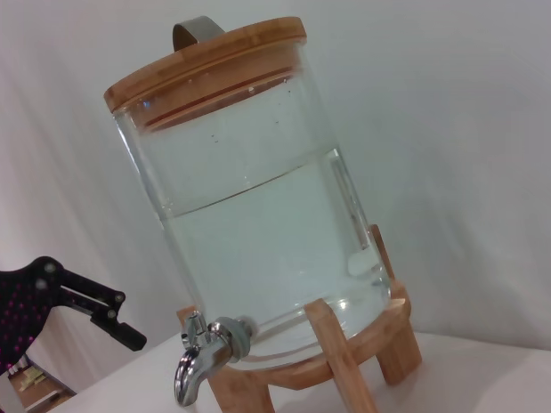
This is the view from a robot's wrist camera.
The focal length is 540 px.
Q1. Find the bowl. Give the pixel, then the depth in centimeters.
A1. Bowl not visible.

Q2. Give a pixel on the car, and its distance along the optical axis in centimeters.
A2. Not in the image.

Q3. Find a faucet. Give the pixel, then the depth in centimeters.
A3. (x=197, y=365), 37.9 centimeters

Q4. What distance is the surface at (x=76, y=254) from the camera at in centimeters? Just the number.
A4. 137.3

